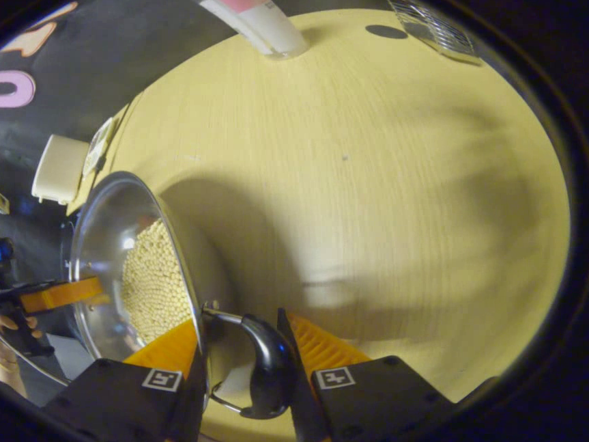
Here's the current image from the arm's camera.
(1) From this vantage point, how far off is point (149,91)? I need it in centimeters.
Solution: 32.1
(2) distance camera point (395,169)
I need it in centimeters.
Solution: 15.1
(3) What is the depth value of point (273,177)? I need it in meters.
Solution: 0.185
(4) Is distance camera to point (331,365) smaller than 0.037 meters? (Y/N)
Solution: N
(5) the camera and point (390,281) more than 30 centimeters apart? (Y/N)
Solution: N
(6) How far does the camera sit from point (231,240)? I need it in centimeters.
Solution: 19.0
